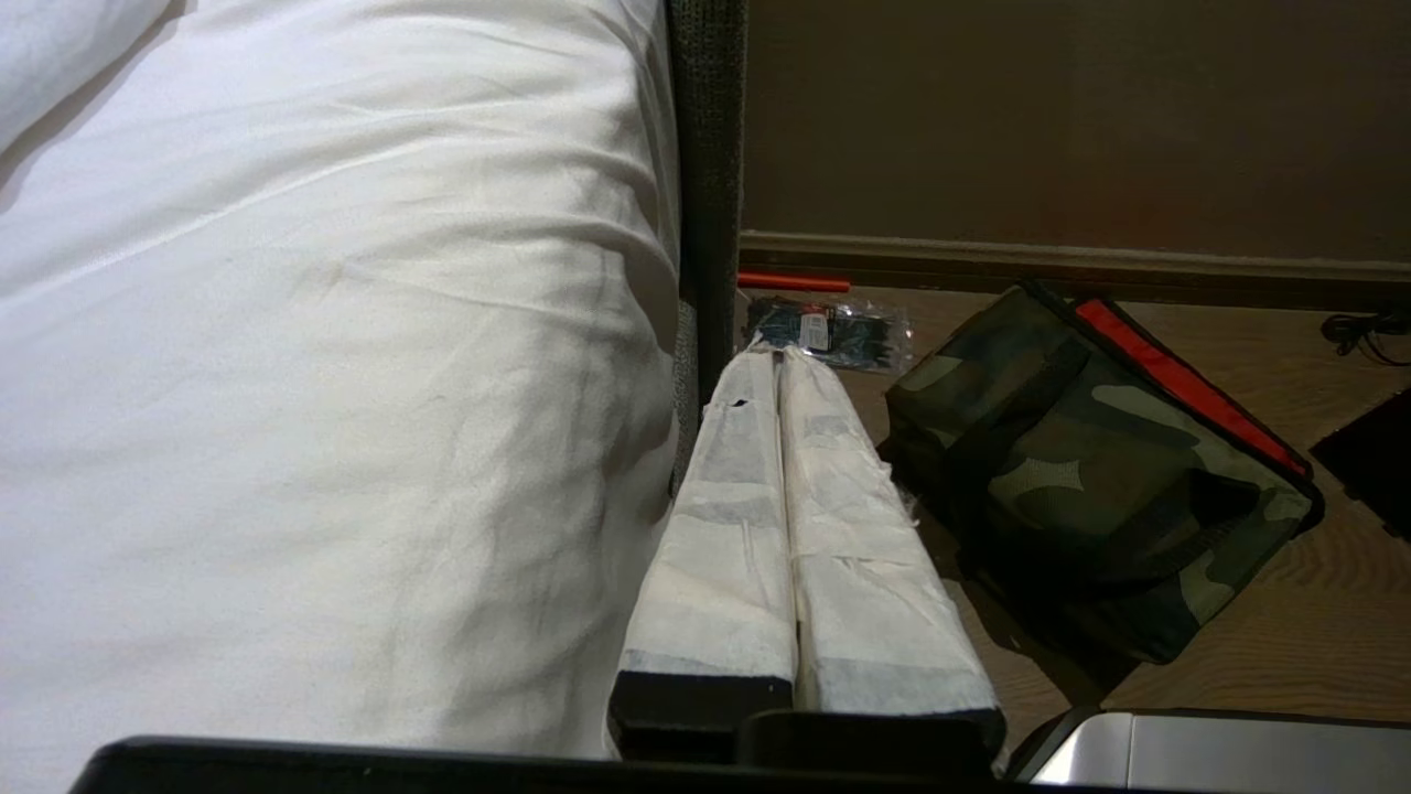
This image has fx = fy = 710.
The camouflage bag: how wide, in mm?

299 millimetres.

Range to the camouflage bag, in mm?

570 millimetres.

